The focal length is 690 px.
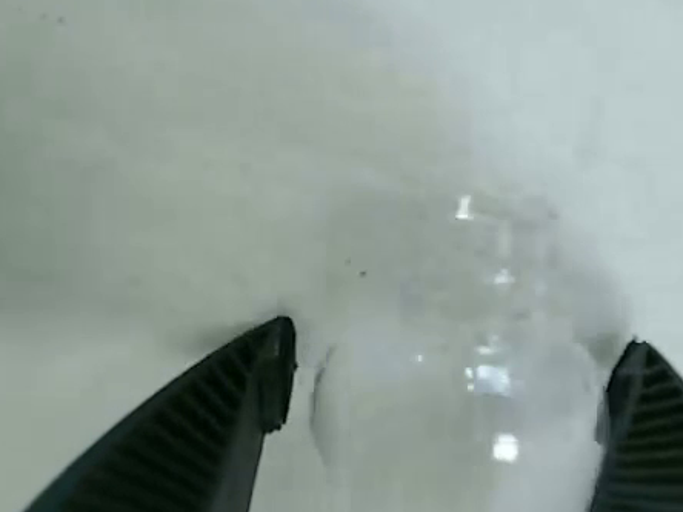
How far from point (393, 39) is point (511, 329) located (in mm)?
59

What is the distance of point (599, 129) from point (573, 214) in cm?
1.6

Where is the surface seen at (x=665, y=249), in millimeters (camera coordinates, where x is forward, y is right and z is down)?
(129, 60, -1)

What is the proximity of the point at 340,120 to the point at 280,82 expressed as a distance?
0.041 feet

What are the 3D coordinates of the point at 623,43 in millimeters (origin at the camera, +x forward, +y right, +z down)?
(120, 48, -36)

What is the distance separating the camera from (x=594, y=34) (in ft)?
0.39

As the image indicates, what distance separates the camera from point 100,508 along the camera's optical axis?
8.8cm

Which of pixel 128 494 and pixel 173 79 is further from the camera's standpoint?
pixel 173 79

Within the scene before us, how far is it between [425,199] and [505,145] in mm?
17

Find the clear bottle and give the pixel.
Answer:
(465, 409)

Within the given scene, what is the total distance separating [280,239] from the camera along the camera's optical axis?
13.3 centimetres

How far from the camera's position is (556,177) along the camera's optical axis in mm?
127

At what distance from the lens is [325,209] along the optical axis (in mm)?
131

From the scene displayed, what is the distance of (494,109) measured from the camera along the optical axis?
12.4cm

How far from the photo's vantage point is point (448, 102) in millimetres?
124

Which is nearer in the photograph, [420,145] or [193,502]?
[193,502]

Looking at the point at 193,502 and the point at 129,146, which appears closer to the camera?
the point at 193,502

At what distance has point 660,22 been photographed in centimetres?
11.8
